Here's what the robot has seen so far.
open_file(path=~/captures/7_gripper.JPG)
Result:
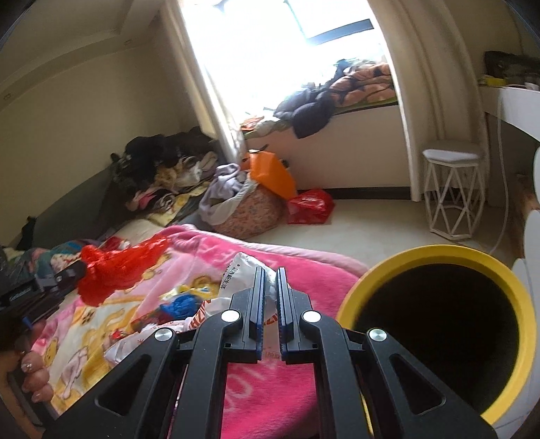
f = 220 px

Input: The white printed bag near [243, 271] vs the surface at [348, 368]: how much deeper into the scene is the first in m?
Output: Approx. 0.09m
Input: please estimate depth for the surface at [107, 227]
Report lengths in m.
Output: Approx. 1.67m
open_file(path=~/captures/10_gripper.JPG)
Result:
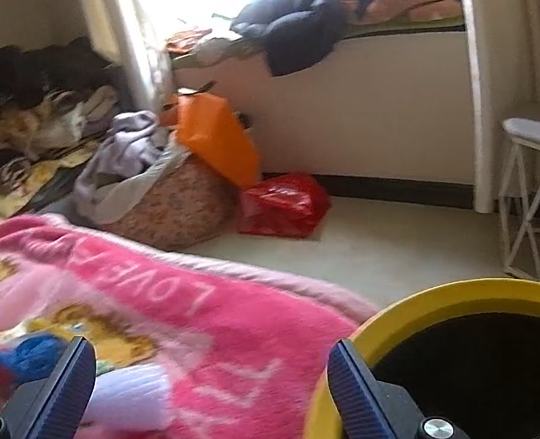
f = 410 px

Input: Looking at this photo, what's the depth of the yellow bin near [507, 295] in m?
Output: Approx. 0.28m
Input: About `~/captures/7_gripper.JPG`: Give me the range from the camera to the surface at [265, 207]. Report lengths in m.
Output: Approx. 1.57m
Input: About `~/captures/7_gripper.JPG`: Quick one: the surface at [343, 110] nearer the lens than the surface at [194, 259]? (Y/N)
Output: N
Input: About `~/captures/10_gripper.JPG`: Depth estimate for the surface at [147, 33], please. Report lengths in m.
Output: Approx. 1.74m
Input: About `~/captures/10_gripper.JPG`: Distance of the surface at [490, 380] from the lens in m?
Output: Approx. 0.29m
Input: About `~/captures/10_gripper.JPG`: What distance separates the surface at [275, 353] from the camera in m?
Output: Approx. 0.32m
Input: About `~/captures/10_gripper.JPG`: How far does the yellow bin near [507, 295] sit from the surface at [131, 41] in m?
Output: Approx. 1.85m
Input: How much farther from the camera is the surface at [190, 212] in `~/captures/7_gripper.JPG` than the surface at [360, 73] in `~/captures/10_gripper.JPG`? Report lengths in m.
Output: 0.29m
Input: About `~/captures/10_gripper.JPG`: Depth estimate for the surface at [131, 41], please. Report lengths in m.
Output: Approx. 1.68m
